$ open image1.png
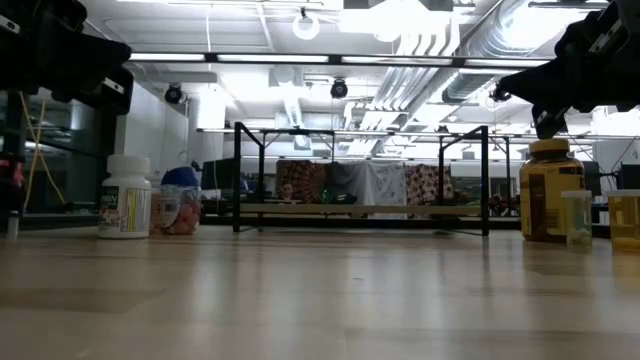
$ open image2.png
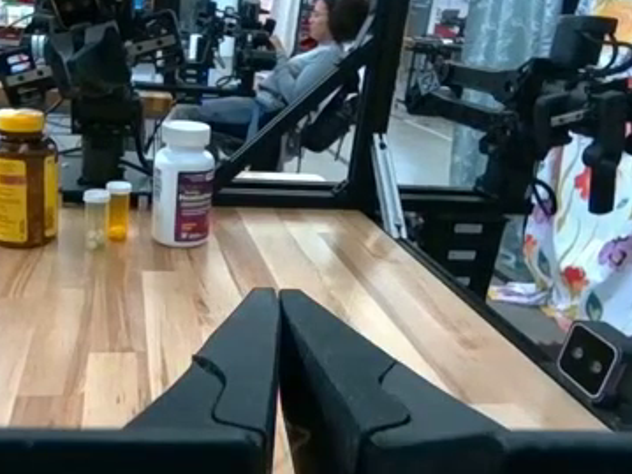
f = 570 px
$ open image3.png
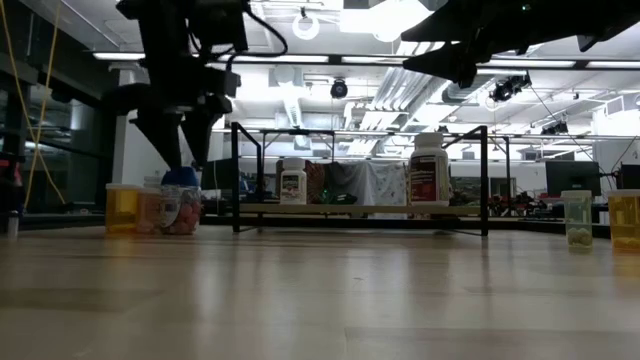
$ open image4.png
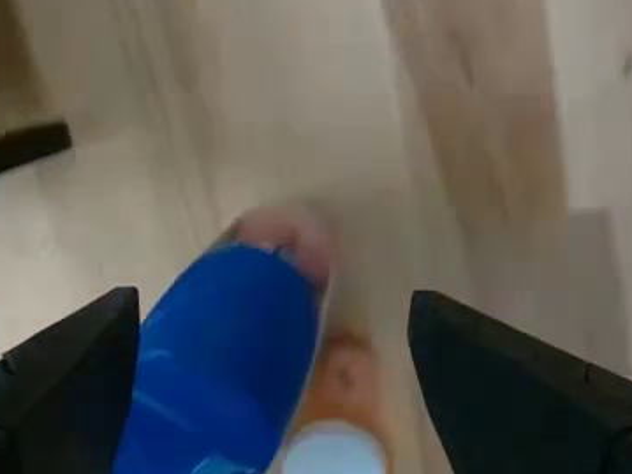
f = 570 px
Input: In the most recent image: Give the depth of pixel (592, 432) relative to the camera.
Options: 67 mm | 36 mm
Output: 67 mm
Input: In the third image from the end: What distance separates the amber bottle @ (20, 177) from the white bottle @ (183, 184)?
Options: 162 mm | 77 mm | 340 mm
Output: 162 mm
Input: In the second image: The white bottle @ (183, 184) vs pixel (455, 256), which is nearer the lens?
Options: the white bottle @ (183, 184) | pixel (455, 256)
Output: the white bottle @ (183, 184)
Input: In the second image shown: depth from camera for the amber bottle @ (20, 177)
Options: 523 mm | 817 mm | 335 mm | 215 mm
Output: 523 mm
